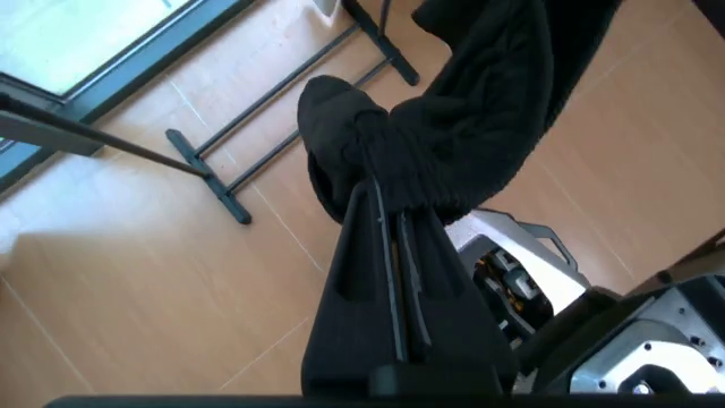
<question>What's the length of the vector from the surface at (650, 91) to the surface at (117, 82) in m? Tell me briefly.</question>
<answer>Roughly 1.85 m in a straight line.</answer>
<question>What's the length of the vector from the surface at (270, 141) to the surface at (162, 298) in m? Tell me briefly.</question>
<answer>Roughly 0.63 m in a straight line.</answer>
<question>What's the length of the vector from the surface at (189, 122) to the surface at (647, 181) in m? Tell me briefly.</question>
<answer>Roughly 1.61 m in a straight line.</answer>
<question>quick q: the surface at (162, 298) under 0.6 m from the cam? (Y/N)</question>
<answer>N</answer>
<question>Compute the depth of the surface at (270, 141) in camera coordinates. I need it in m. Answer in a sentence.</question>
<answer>It's 1.25 m away.</answer>
